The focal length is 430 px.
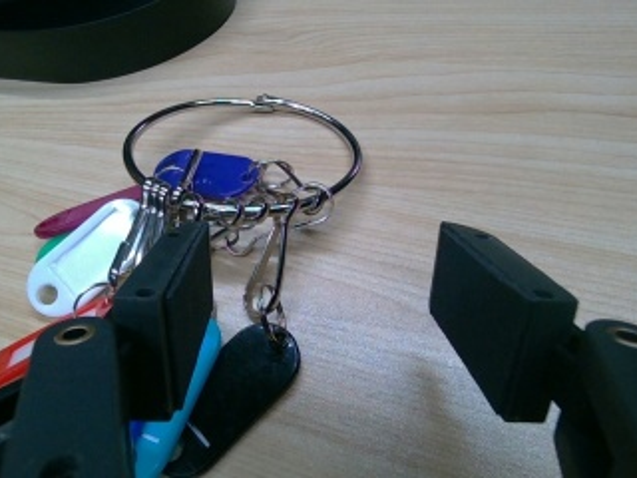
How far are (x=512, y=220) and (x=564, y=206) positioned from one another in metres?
0.018

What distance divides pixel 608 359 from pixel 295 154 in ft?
0.439

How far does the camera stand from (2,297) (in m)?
0.142

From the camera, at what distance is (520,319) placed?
0.071 m

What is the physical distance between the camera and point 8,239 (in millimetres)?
160

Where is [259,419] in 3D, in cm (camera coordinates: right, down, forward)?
(-1.5, 4.7, 11.2)

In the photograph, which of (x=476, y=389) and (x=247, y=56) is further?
(x=247, y=56)

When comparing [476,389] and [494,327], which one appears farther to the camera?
[476,389]

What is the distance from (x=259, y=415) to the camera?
0.360 ft

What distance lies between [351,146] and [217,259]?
72mm

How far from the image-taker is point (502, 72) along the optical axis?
199 mm

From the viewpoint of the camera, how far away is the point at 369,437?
0.107m

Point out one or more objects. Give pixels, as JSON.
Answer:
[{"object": "metal key ring", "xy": [241, 144]}]

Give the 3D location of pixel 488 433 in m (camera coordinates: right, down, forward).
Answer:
(0.041, 0.047, 0.106)

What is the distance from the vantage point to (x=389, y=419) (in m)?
0.110

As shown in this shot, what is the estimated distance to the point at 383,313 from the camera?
0.421ft

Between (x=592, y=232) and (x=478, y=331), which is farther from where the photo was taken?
(x=592, y=232)
